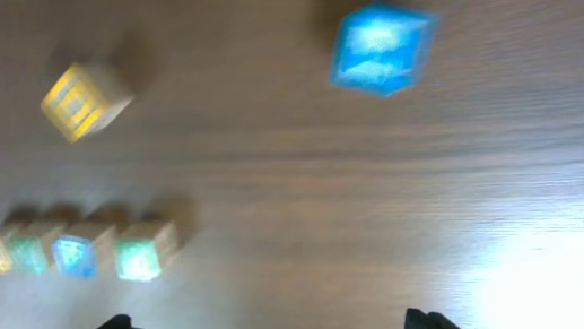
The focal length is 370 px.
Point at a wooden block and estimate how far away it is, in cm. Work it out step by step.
Pixel: (148, 242)
Opposite edges: (115, 250), (176, 250)
Size in the image = 176 - 115 = 61 px
True size: about 4.5 cm
Distance = focal length * true size / size in the image = 370 * 4.5 / 61 = 27.3 cm
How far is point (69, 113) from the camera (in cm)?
22.3
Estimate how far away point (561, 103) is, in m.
0.176
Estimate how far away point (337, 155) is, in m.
0.218
